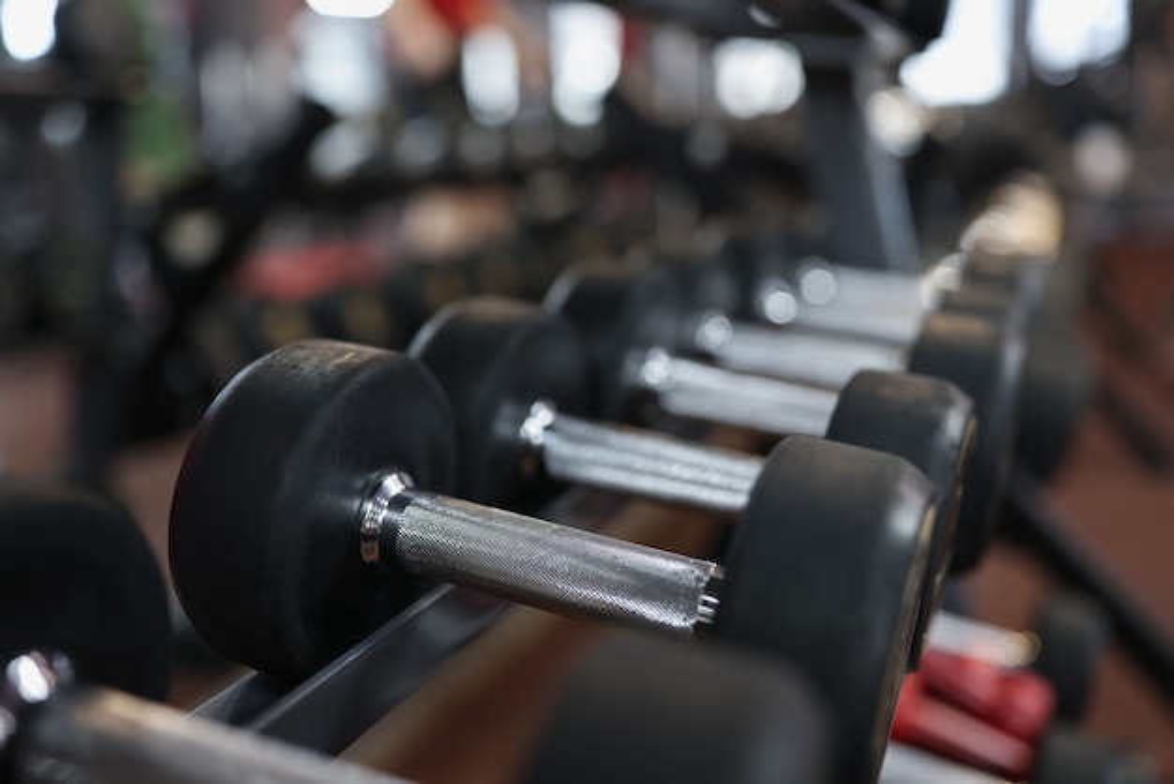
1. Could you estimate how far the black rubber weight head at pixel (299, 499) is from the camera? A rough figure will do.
Approximately 25 inches
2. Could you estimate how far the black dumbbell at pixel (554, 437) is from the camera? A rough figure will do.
Approximately 31 inches
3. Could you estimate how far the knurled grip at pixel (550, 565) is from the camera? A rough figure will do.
Approximately 25 inches
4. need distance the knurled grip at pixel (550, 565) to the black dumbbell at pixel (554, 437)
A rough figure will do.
Approximately 7 inches
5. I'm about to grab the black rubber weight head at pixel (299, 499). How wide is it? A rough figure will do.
Approximately 5 inches
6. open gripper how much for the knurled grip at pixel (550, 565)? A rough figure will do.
Approximately 1 inch
